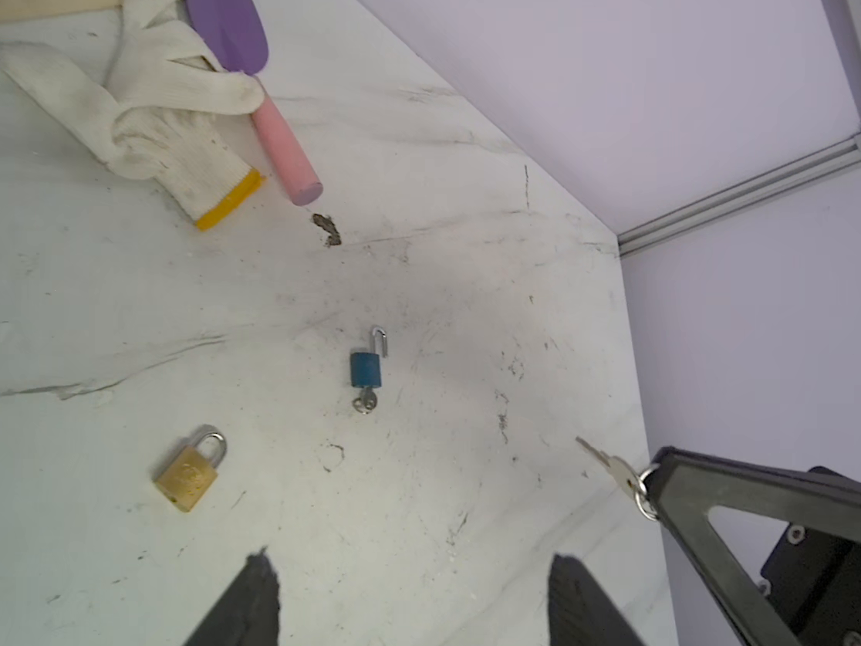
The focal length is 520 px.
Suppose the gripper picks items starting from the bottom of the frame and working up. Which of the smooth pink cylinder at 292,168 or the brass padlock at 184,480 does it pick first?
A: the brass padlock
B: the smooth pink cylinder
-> A
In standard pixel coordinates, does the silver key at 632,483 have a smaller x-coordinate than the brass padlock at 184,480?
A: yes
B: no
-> B
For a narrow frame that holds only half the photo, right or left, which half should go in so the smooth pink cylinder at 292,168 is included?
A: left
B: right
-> A
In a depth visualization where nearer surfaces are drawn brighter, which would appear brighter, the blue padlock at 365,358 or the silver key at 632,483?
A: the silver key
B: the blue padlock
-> A
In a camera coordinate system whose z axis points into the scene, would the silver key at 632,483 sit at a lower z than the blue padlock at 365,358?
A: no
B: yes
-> B
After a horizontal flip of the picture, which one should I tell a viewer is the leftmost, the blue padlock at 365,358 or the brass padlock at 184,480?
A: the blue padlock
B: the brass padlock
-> A
